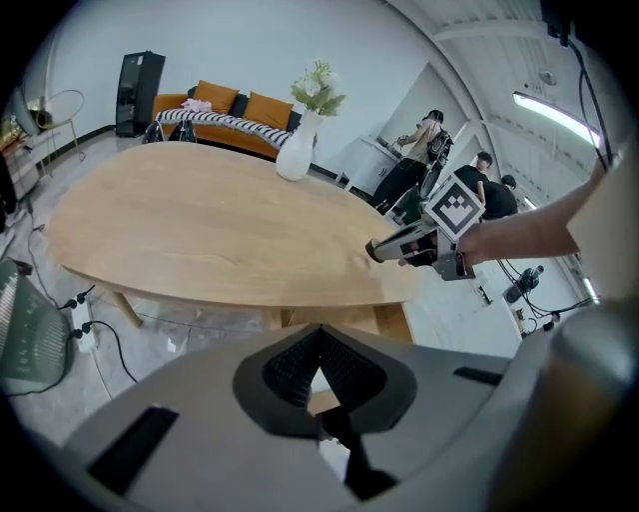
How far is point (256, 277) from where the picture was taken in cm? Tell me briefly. Its depth is about 19.4 cm.
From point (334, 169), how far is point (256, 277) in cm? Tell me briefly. That's roughly 238.0 cm.
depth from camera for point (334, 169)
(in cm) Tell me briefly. Looks like 213.5 cm.
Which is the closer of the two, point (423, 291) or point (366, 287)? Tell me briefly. Point (366, 287) is nearer the lens.
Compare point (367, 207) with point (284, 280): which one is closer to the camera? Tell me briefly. Point (284, 280) is nearer.
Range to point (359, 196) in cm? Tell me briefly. Maybe 215.5 cm.
